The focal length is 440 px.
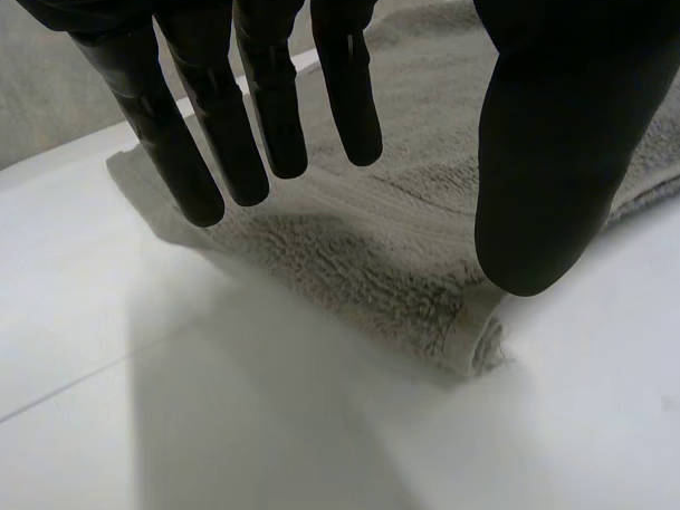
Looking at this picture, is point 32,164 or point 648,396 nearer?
point 648,396

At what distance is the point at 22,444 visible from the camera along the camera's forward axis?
0.515ft

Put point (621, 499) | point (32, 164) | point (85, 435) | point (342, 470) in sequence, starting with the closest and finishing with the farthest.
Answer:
point (621, 499)
point (342, 470)
point (85, 435)
point (32, 164)

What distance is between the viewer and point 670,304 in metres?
0.14

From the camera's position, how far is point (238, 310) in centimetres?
18.5

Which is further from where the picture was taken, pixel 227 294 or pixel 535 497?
pixel 227 294

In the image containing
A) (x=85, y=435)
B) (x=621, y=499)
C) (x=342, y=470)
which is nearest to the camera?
(x=621, y=499)

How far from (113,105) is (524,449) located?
0.66 meters

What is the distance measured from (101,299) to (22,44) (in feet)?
1.65

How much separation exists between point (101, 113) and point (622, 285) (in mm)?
653

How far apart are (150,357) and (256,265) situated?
6.0 centimetres

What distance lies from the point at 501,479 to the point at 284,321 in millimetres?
93

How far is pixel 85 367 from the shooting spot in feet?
0.59

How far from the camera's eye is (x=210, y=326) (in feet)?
0.60

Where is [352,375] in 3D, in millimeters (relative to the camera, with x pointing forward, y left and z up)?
(146, -4, -40)

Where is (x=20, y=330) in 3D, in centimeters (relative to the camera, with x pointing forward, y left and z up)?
(21.2, 15.6, -3.7)

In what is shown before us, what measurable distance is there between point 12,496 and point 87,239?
0.17 meters

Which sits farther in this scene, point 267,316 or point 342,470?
point 267,316

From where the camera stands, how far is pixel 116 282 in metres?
0.23

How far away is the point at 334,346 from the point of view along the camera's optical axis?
0.514 ft

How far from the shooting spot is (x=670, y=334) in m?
0.13

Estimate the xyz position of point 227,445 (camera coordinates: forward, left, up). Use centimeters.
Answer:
(13.9, 3.6, -6.1)

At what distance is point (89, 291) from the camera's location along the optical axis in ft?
0.74
